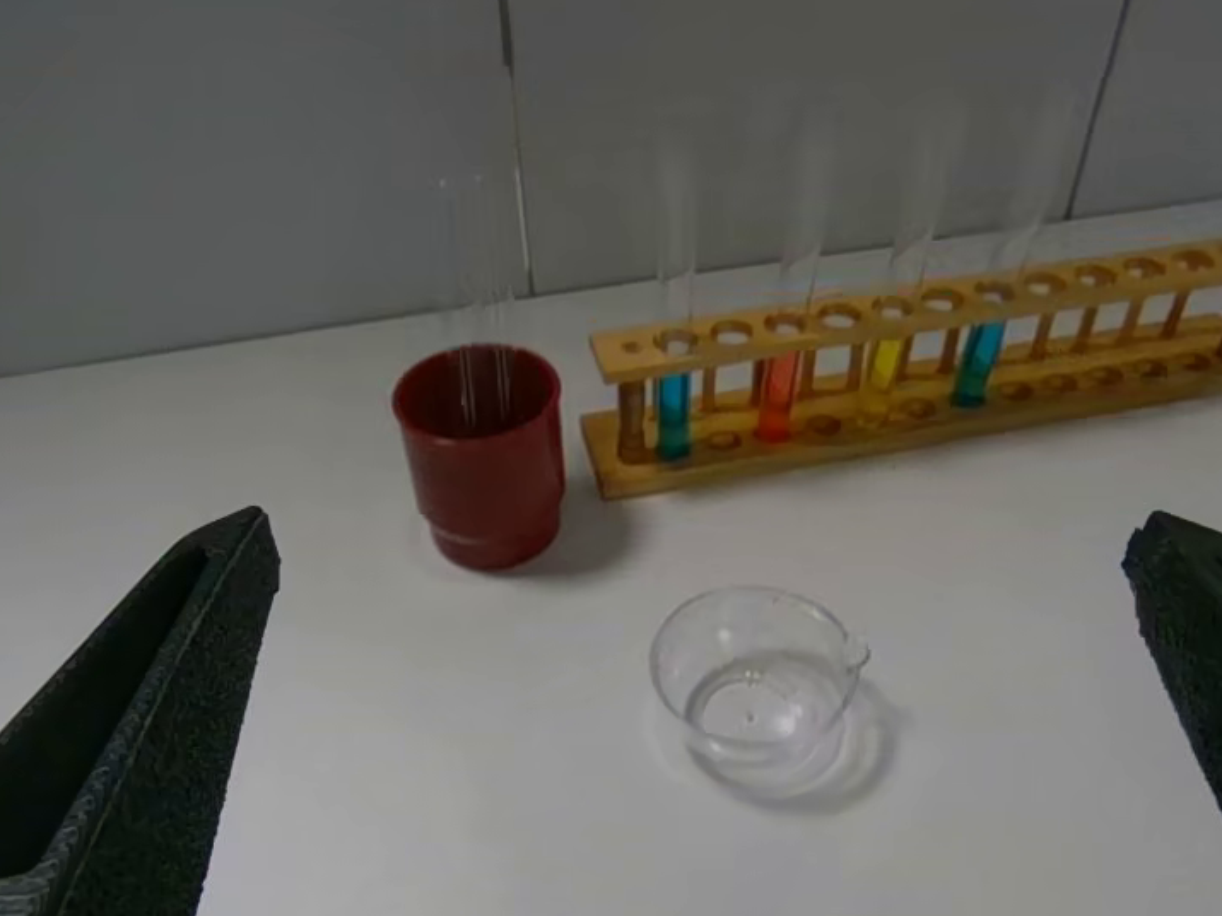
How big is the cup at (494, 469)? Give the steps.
True size ~ 11.1 cm
Opposite edges: (464, 348), (518, 563)
Size in pixels = sqrt((518 - 464)**2 + (563 - 348)**2) = 222 px
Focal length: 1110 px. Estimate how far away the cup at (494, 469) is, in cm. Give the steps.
Distance = focal length * true size / size in pixels = 1110 * 11.1 / 222 = 55.5 cm
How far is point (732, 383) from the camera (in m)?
0.665
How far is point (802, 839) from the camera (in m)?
0.455
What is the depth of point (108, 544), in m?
0.590
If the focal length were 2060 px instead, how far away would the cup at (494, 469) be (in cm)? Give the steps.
Distance = focal length * true size / size in pixels = 2060 * 11.1 / 222 = 103.0 cm
